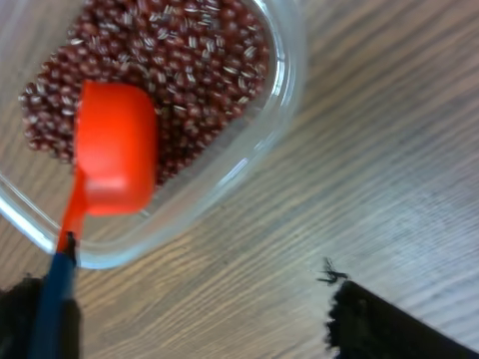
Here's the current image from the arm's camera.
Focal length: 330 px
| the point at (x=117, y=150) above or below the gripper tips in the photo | above |
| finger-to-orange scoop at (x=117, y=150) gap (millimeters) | 73 |
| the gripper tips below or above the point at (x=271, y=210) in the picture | below |
